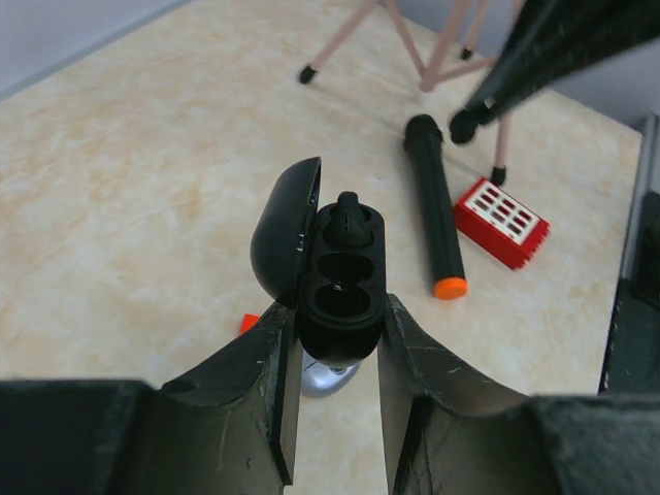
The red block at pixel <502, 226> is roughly 6.8 centimeters across.
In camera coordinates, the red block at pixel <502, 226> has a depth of 48.9 centimeters.
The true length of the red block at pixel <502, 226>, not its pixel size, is 9.8 centimeters.
